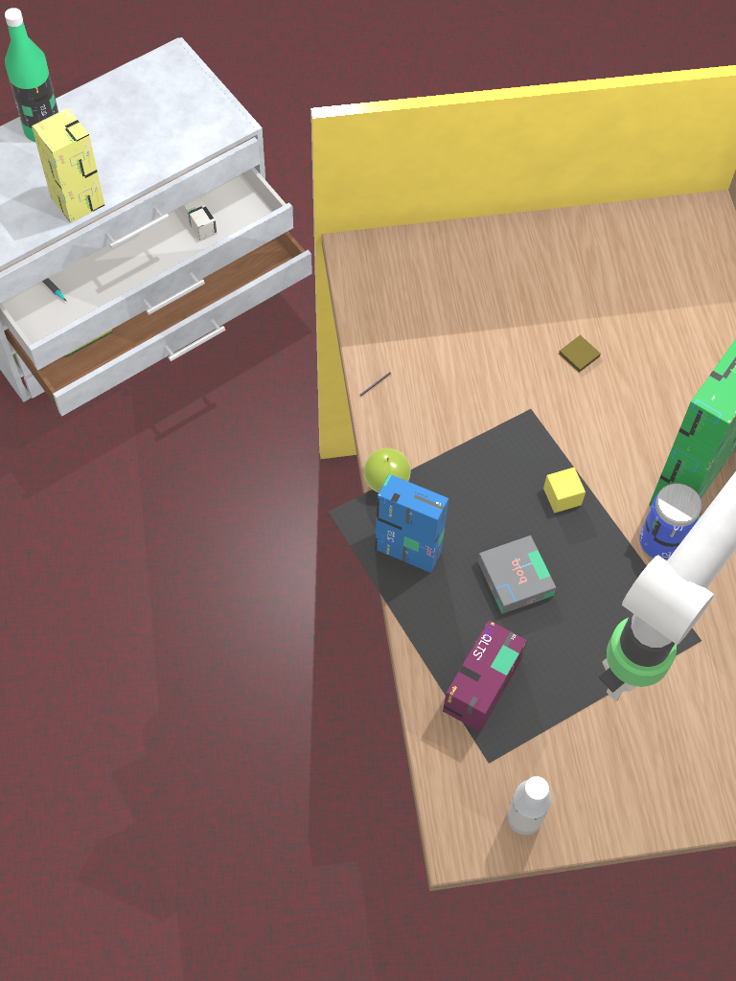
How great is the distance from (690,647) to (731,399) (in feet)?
1.23

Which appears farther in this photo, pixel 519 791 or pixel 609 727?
pixel 609 727

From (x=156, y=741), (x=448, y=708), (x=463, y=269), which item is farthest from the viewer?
(x=156, y=741)

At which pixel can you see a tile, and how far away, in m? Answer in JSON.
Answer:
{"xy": [579, 353], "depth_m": 2.302}

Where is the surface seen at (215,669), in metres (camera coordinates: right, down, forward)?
(-0.298, 0.349, 2.863)

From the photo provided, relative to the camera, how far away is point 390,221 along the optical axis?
95.06 inches

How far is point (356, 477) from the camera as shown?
3067 mm

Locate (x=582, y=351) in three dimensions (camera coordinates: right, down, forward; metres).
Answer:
(0.337, -0.219, 2.305)

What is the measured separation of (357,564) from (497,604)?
0.89 metres

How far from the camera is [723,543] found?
4.853ft

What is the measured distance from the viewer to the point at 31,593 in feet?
9.62

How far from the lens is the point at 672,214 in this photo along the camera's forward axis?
244.7 cm

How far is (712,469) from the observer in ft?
6.83

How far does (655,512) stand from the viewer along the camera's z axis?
2.06m

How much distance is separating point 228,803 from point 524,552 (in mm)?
933

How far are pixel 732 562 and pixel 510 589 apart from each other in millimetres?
338

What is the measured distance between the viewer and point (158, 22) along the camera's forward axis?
3662mm

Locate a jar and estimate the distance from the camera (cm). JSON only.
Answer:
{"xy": [670, 519], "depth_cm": 203.7}

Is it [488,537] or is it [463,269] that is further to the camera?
[463,269]
